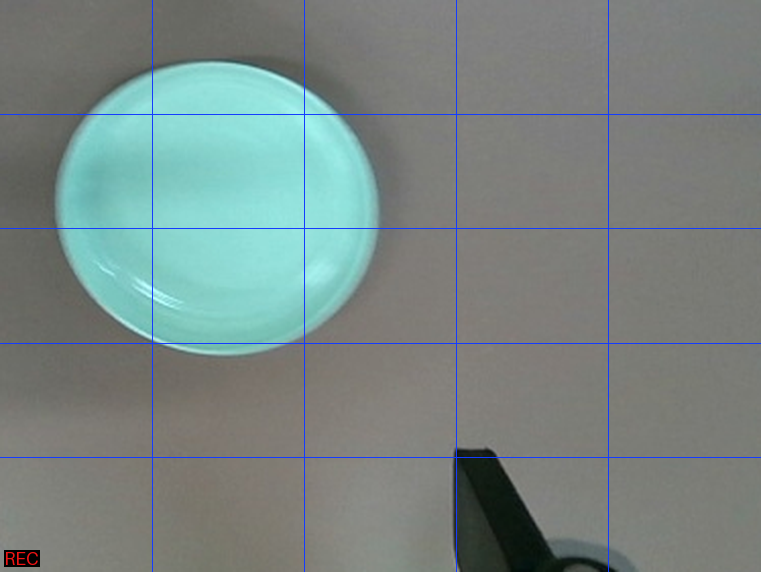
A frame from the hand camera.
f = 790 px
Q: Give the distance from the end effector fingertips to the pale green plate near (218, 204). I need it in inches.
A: About 14.0 in from the pale green plate near (218, 204).
